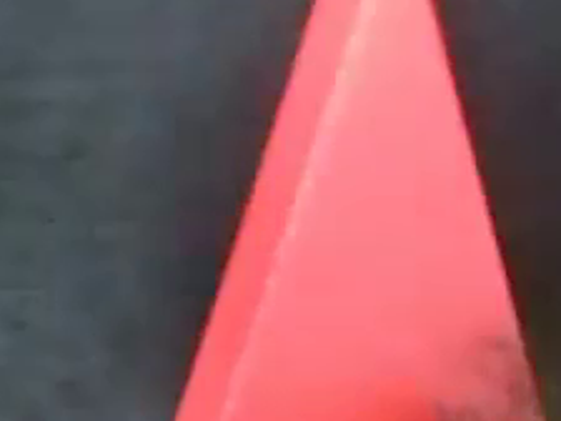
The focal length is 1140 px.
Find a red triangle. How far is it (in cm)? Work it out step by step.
Position in the image: (361, 337)
Edge pixels: (233, 245), (520, 341)
Size in pixels = √((520 − 233)² + (341 − 245)²) = 303 px
Physical size ≈ 3.3 cm
Depth = focal length × physical size / size in pixels = 1140 × 3.3 / 303 = 12.4 cm
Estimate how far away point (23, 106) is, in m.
0.110
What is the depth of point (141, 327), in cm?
12.2
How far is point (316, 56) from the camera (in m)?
0.105
